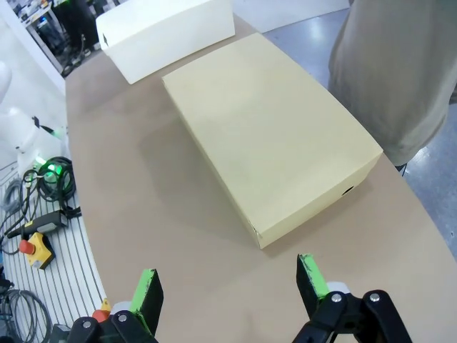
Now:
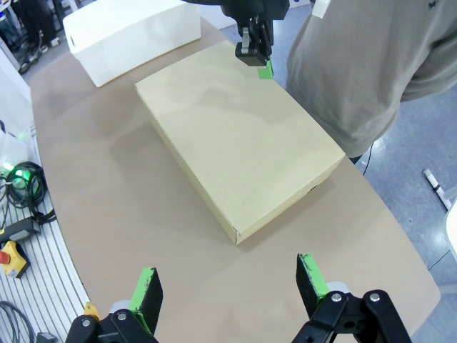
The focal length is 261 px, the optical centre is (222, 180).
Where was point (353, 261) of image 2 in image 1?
[387, 273]
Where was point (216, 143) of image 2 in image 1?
[240, 136]
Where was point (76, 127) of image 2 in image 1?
[108, 124]
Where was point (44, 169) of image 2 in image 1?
[73, 164]
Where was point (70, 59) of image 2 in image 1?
[104, 58]
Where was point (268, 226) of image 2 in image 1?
[297, 230]
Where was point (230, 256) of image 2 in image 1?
[254, 261]
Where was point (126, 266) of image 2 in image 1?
[147, 264]
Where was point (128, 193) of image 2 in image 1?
[155, 189]
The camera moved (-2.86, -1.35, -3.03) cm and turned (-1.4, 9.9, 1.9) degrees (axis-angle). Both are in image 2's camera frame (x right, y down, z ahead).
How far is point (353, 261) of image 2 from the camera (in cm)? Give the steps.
Match in image 1: (387, 273)
Lens distortion: too large to triangulate
Depth: about 39.5 cm
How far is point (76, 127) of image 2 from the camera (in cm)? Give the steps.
Match in image 1: (108, 124)
Lens distortion: too large to triangulate
Depth: about 60.7 cm
